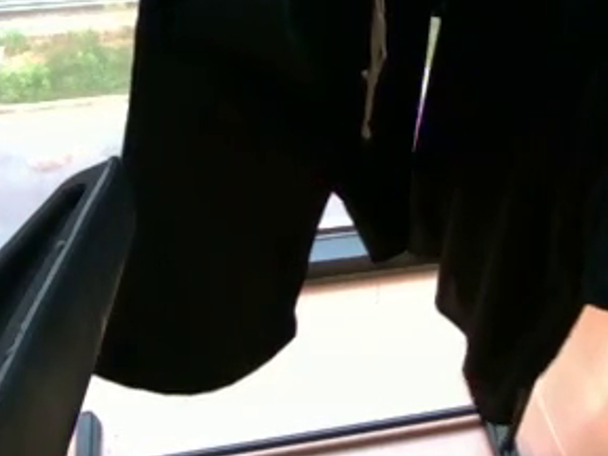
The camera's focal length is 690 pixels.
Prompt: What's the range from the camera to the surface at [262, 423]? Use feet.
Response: approximately 4 ft

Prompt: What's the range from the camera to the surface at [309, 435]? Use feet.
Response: approximately 4 ft

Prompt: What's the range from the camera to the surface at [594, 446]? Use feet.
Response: approximately 4 ft

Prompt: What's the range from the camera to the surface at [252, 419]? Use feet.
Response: approximately 4 ft

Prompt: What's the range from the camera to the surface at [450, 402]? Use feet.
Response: approximately 4 ft

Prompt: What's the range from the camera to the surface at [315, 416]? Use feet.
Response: approximately 4 ft

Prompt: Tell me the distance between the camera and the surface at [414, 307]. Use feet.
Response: approximately 5 ft

